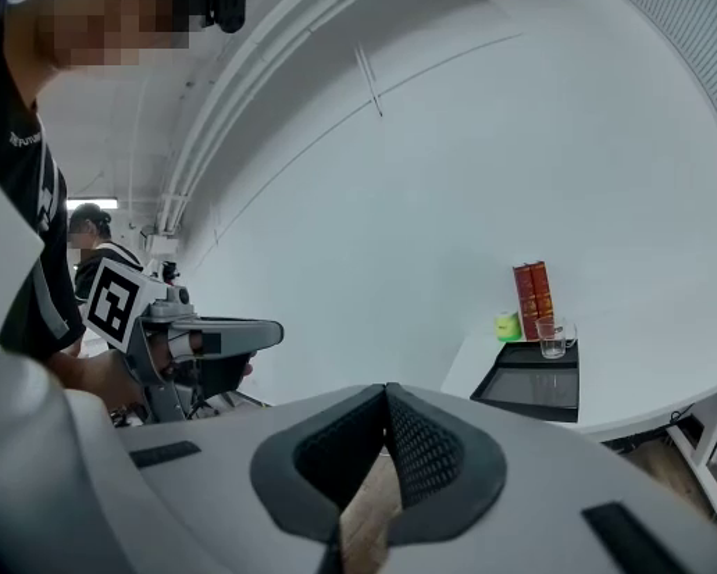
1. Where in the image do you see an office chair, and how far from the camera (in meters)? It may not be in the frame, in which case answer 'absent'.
absent
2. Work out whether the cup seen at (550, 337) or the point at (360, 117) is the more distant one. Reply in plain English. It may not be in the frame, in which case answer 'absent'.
That's the point at (360, 117).
